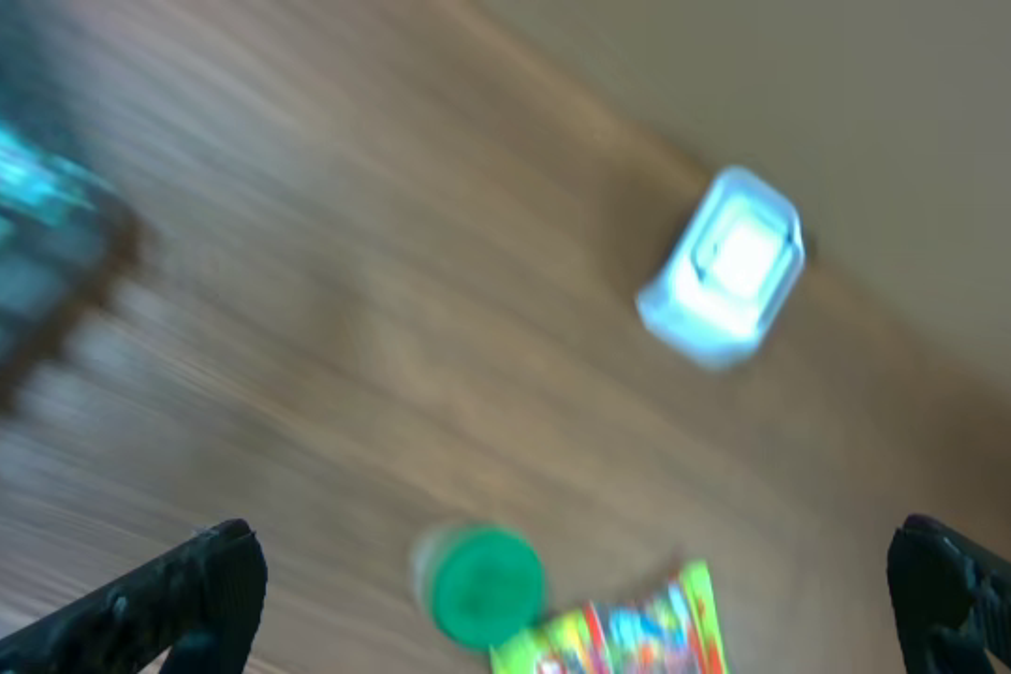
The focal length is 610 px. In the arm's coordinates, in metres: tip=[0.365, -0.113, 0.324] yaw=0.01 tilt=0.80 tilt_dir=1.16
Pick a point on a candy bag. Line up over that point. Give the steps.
Candy bag: at (650, 637)
Spot straight below the gripper: (372, 510)
Error right in the picture ≈ 0.203 m
Error up in the picture ≈ -0.090 m
Picture right, in the arm's axes = (cos(yaw), sin(yaw)) = (cos(0.01), sin(0.01)) = (1.000, 0.010)
Picture up, in the arm's axes = (-sin(yaw), cos(yaw)) = (-0.010, 1.000)
Move = error right * picture right + error up * picture up = 0.203 * (1.000, 0.010) + (-0.090) * (-0.010, 1.000) = (0.204, -0.088) m
Goal = tip + move = (0.365, -0.113) + (0.204, -0.088) = (0.569, -0.201) m
Distance to move = sqrt(0.204^2 + (-0.088)^2) = 0.222 m
Lined up to begin with (within 0.02 m)? 0.222 >= 0.02, so no
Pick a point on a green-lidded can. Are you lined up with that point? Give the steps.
Green-lidded can: at (476, 564)
Spot straight below the gripper: (372, 510)
Error right in the picture ≈ 0.055 m
Error up in the picture ≈ -0.030 m
Picture right, in the arm's axes = (cos(yaw), sin(yaw)) = (cos(0.01), sin(0.01)) = (1.000, 0.010)
Picture up, in the arm's axes = (-sin(yaw), cos(yaw)) = (-0.010, 1.000)
Move = error right * picture right + error up * picture up = 0.055 * (1.000, 0.010) + (-0.030) * (-0.010, 1.000) = (0.055, -0.029) m
Goal = tip + move = (0.365, -0.113) + (0.055, -0.029) = (0.420, -0.142) m
Distance to move = sqrt(0.055^2 + (-0.029)^2) = 0.062 m
Lined up (within 0.02 m)? 0.062 >= 0.02, so no
